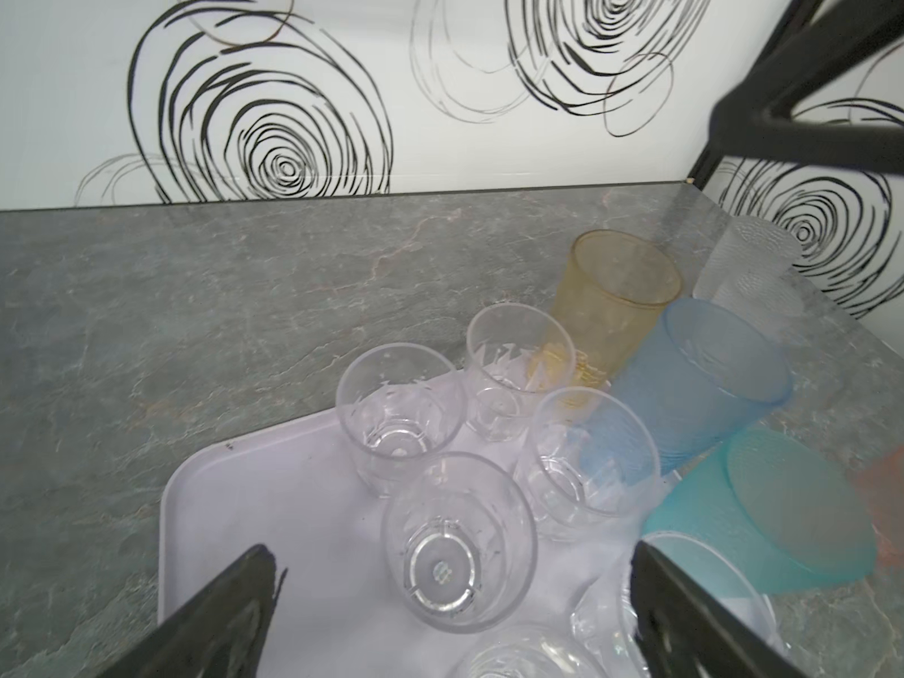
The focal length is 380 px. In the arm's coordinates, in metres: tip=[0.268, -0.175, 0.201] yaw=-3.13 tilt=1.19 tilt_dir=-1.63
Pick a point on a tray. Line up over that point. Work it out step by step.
Tray: pixel (274, 488)
Going straight down, the gripper lands at: (401, 646)
Offset right in the image ≈ -0.102 m
Offset up in the image ≈ 0.090 m
Image right, in the arm's axes = (cos(yaw), sin(yaw)) = (cos(-3.13), sin(-3.13)) = (-1.000, -0.012)
Image up, in the arm's axes = (-sin(yaw), cos(yaw)) = (0.012, -1.000)
Move = offset right × image right + offset up × image up = -0.102 × (-1.000, -0.012) + 0.090 × (0.012, -1.000) = (0.103, -0.089) m
New position = tip + move = (0.268, -0.175) + (0.103, -0.089) = (0.371, -0.264) m
Distance to move = √(0.103² + (-0.089)²) = 0.136 m
Lined up before moving (within 0.02 m)? 0.136 ≥ 0.02, so no
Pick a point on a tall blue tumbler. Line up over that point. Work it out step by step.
Tall blue tumbler: pixel (703, 377)
Going straight down, the gripper lands at: (401, 646)
Offset right in the image ≈ 0.152 m
Offset up in the image ≈ 0.101 m
Image right, in the arm's axes = (cos(yaw), sin(yaw)) = (cos(-3.13), sin(-3.13)) = (-1.000, -0.012)
Image up, in the arm's axes = (-sin(yaw), cos(yaw)) = (0.012, -1.000)
Move = offset right × image right + offset up × image up = 0.152 × (-1.000, -0.012) + 0.101 × (0.012, -1.000) = (-0.151, -0.103) m
New position = tip + move = (0.268, -0.175) + (-0.151, -0.103) = (0.117, -0.278) m
Distance to move = √((-0.151)² + (-0.103)²) = 0.183 m
Lined up before moving (within 0.02 m)? 0.183 ≥ 0.02, so no
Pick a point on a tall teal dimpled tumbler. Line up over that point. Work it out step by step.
Tall teal dimpled tumbler: pixel (768, 502)
Going straight down, the gripper lands at: (401, 646)
Offset right in the image ≈ 0.188 m
Offset up in the image ≈ 0.050 m
Image right, in the arm's axes = (cos(yaw), sin(yaw)) = (cos(-3.13), sin(-3.13)) = (-1.000, -0.012)
Image up, in the arm's axes = (-sin(yaw), cos(yaw)) = (0.012, -1.000)
Move = offset right × image right + offset up × image up = 0.188 × (-1.000, -0.012) + 0.050 × (0.012, -1.000) = (-0.187, -0.052) m
New position = tip + move = (0.268, -0.175) + (-0.187, -0.052) = (0.081, -0.227) m
Distance to move = √((-0.187)² + (-0.052)²) = 0.194 m
Lined up before moving (within 0.02 m)? 0.194 ≥ 0.02, so no
